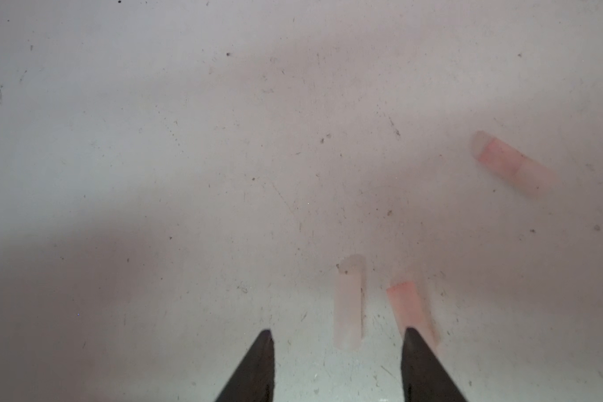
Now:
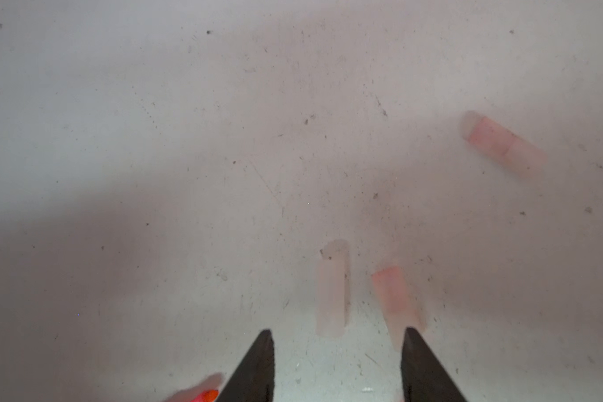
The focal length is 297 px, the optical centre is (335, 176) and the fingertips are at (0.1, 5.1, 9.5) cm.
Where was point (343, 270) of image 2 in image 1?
[359, 284]
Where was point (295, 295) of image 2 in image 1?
[313, 308]
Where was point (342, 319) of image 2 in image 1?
[359, 332]
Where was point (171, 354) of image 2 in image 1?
[194, 363]
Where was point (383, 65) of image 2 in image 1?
[396, 86]
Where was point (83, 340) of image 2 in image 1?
[109, 349]
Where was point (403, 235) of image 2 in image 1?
[416, 251]
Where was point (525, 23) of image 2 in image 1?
[533, 46]
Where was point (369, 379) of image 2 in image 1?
[385, 391]
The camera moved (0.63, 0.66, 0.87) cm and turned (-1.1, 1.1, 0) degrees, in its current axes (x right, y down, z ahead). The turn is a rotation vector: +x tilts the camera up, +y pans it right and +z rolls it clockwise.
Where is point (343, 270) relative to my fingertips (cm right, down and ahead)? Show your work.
Same point in image 1: (359, 284)
Lens distortion: small
Without the rotation = (359, 284) rotated by (1.1, -1.1, 0) degrees = (353, 277)
Shift in x = 353 - 343 = 10 px
Pixels from centre = 353 - 335 = 18 px
Depth = (focal length * move right - pixels from centre * move ahead) / shift = (297 * 0.63 - 18 * 0.87) / 10 = (187.11 - 15.66) / 10 = 171.45 / 10 = 17.1 cm
Right of the camera ≈ 0.5 cm
Down from the camera ≈ 5.1 cm
From the fingertips = (right, down, depth) - fingertips = (0.5, 5.1, 17.1) - (0.1, 5.1, 9.5) = (0.4, 0.0, 7.6) cm
Between the fingers? no
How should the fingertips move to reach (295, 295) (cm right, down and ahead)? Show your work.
Same point in image 1: (313, 308)
Lens distortion: small
Without the rotation = (313, 308) rotated by (1.1, -1.1, 0) degrees = (307, 301)
Shift in x = 307 - 295 = 12 px
Pixels from centre = 307 - 335 = -28 px
Depth = (focal length * move right - pixels from centre * move ahead) / shift = (297 * 0.63 - (-28) * 0.87) / 12 = (187.11 - (-24.36)) / 12 = 211.47 / 12 = 17.6 cm
Right of the camera ≈ -2.4 cm
Down from the camera ≈ 6.6 cm
From the fingertips = (right, down, depth) - fingertips = (-2.4, 6.6, 17.6) - (0.1, 5.1, 9.5) = (-2.5, 1.5, 8.1) cm
Between the fingers? no
